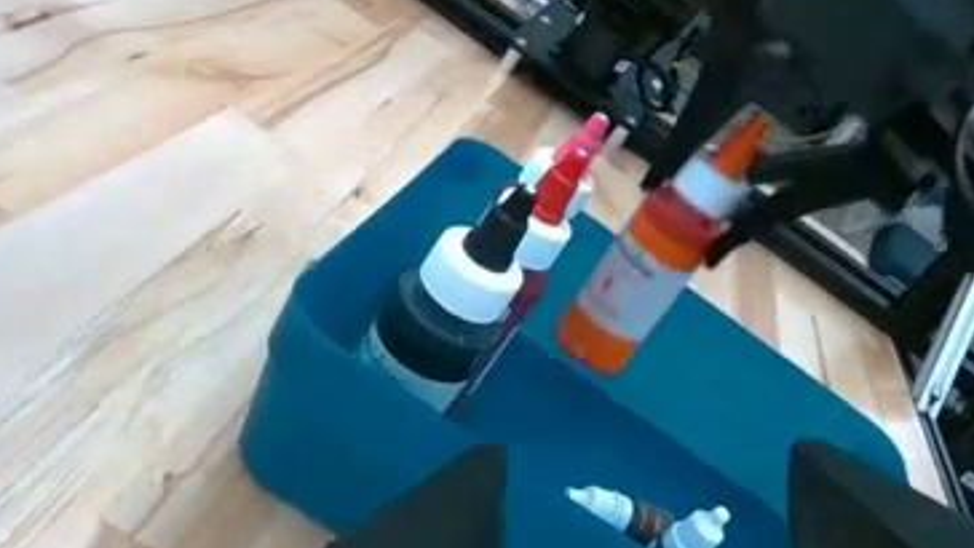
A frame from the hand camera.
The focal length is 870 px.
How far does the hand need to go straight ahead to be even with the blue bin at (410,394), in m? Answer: ~0.12 m
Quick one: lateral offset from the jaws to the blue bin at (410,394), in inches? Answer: left 2 in
